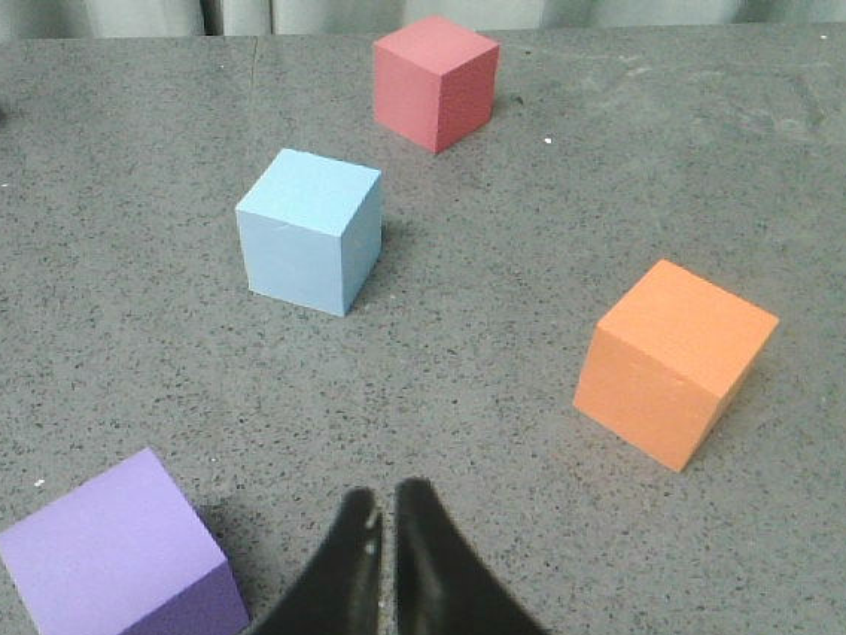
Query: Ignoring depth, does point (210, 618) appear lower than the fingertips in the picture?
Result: yes
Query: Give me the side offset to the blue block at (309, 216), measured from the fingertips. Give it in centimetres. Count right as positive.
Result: -4.5
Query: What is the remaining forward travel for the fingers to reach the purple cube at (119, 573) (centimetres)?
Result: 11.2
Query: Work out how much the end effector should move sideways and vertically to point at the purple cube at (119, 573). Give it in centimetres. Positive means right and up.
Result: -9.5, -9.4
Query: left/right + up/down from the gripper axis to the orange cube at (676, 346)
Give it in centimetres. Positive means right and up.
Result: 12.3, -4.5
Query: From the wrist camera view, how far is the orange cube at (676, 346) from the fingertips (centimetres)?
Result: 24.3
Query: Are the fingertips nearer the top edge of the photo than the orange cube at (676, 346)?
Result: no
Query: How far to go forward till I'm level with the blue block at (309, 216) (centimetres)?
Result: 27.9
